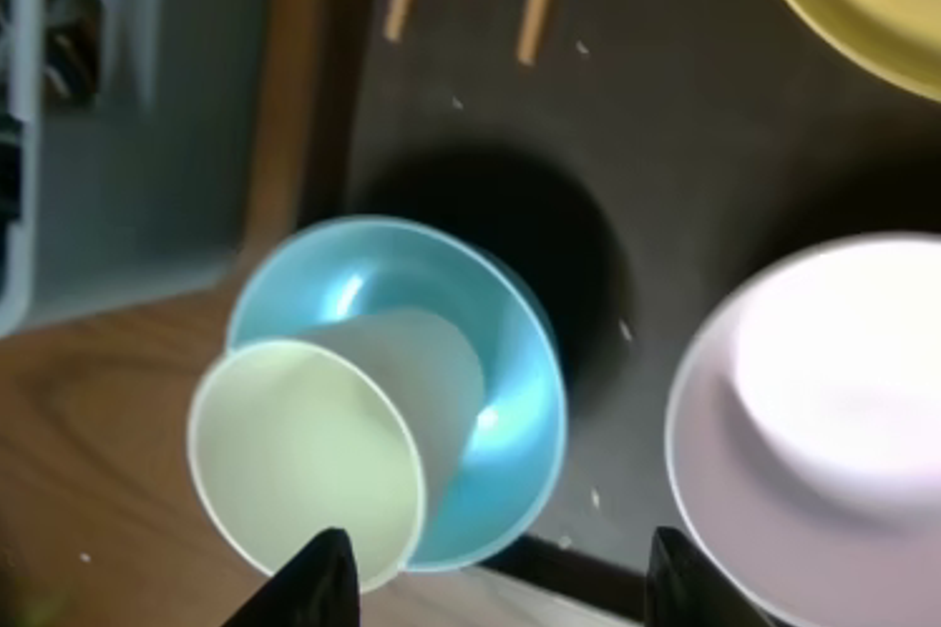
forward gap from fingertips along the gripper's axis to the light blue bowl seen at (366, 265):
20.2 cm
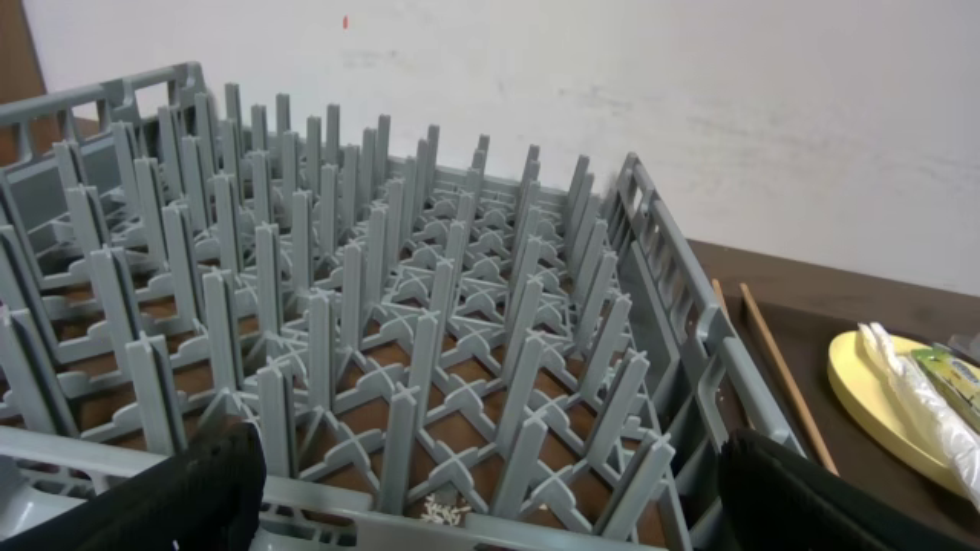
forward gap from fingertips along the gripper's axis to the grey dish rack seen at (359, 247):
19.3 cm
